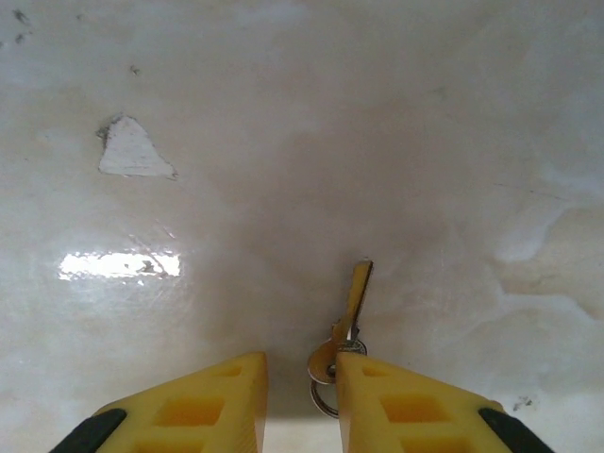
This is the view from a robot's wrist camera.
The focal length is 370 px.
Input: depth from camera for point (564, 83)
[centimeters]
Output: Approx. 7.8 centimeters
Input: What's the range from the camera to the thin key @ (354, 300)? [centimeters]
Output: Approx. 8.9 centimeters
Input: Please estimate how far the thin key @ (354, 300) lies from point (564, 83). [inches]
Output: Approx. 2.6 inches
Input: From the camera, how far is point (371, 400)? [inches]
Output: Approx. 2.7 inches
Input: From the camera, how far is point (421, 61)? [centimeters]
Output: Approx. 7.6 centimeters
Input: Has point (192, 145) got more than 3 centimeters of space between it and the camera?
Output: Yes
